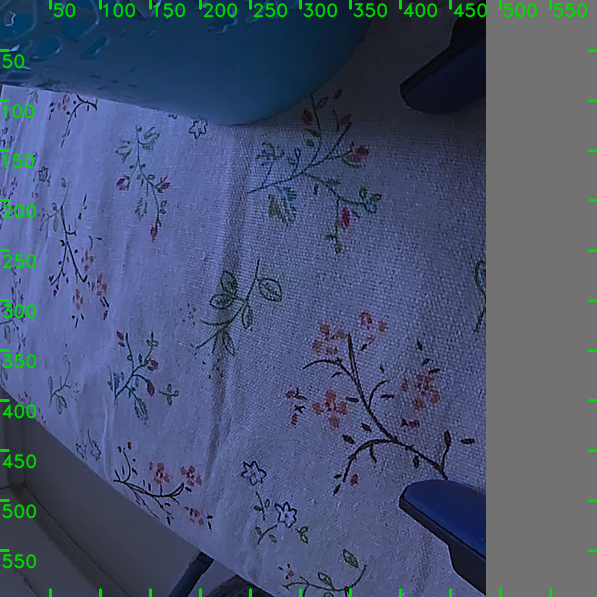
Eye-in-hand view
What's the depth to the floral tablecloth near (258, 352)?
Around 14.4 centimeters
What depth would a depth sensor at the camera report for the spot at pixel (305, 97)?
Around 13.2 centimeters
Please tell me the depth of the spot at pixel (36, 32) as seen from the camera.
Around 6.9 centimeters
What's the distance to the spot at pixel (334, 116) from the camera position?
Around 12.5 centimeters
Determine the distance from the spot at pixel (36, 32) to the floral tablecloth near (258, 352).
Around 11.1 centimeters
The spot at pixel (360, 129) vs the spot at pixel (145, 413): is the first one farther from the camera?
No
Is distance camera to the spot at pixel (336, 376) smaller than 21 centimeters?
Yes
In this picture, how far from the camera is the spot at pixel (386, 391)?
Around 11.6 centimeters
